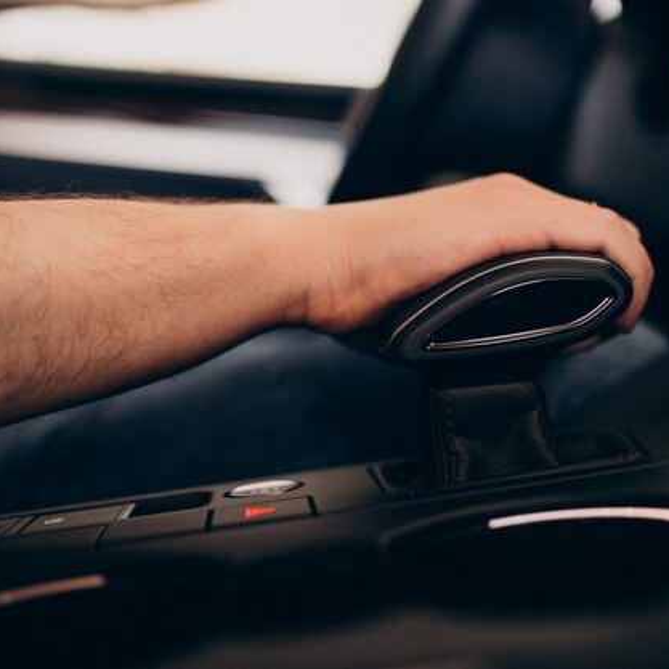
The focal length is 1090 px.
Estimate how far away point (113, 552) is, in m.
0.34
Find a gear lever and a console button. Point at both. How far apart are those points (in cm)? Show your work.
Gear lever: pixel (496, 355), depth ≈ 39.1 cm
Console button: pixel (156, 525), depth ≈ 35.6 cm
Gap in the image plane ≈ 12.4 cm
Depth gap = 39.1 − 35.6 = 3.5 cm
Distance = √(gap in the image plane² + depth gap²) = √(12.4² + 3.5²) = 12.9 cm
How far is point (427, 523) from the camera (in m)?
0.35
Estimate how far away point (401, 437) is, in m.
0.48
